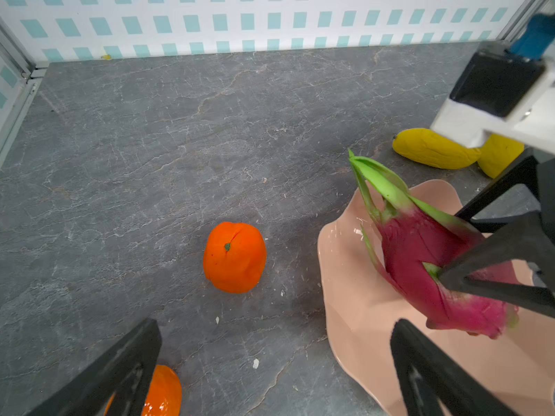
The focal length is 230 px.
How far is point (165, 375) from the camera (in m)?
0.216
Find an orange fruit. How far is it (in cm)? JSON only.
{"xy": [236, 252], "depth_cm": 23.6}
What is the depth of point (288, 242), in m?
0.314
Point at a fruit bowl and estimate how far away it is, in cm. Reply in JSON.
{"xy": [520, 364], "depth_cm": 22.6}
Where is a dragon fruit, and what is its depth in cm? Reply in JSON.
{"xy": [425, 236], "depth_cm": 22.0}
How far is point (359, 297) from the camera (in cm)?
26.9
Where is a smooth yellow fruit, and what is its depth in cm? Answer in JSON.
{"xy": [418, 145], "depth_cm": 36.8}
